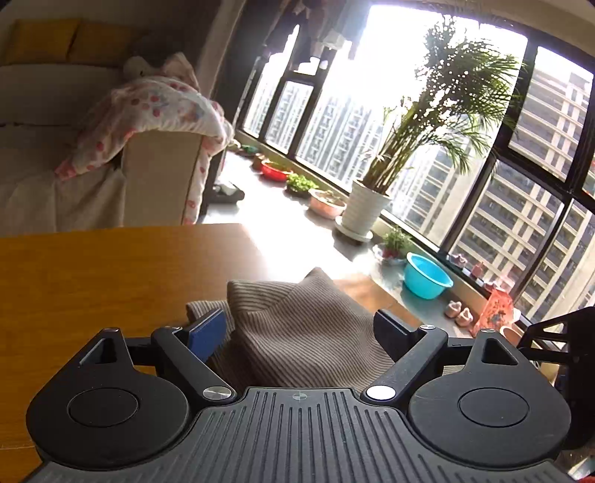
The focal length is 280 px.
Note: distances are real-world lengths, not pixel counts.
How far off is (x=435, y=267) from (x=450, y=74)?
56.81 inches

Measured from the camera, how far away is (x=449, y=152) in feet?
5.65

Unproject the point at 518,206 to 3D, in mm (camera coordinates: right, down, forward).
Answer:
(1591, -292, 1536)

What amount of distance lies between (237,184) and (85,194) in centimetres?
181.6

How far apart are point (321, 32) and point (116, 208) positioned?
202.4 centimetres

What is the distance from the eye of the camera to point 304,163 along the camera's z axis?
3.00 meters

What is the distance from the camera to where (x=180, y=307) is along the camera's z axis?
0.27 m

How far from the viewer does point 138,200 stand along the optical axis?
0.73 metres

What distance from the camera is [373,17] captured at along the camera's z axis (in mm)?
1935

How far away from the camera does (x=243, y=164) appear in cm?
293.6

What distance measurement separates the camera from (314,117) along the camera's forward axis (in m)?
2.86

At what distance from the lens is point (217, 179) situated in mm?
1877

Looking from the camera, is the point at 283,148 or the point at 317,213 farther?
the point at 283,148

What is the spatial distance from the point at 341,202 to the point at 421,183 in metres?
0.75

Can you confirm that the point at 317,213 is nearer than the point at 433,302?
No

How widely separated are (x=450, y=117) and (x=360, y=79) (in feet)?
3.70

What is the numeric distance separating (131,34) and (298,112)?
2.40m

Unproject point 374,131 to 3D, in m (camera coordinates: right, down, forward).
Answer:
(0.706, -1.076, 2.384)

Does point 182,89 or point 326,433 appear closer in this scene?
point 326,433

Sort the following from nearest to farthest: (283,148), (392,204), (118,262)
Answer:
(118,262) → (392,204) → (283,148)

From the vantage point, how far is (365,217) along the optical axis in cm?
203.6

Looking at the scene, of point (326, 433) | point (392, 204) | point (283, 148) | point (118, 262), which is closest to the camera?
point (326, 433)

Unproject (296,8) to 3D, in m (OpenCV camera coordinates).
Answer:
(-0.020, -2.111, 1.802)
